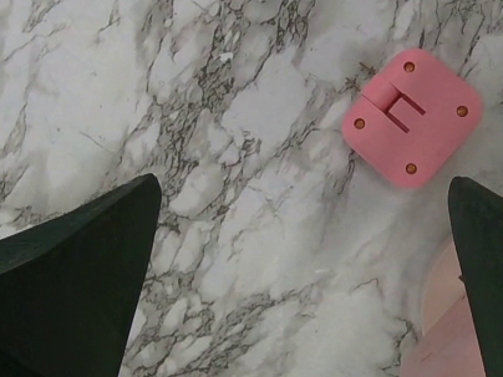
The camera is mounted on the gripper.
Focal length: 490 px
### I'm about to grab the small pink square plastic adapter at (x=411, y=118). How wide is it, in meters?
Looks like 0.066 meters.

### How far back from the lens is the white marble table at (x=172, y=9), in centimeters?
Around 31.4 centimeters.

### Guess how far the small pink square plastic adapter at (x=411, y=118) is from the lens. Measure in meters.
0.257 meters or so.

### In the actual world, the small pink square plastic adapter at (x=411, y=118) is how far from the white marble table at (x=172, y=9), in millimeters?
My estimate is 171 millimeters.

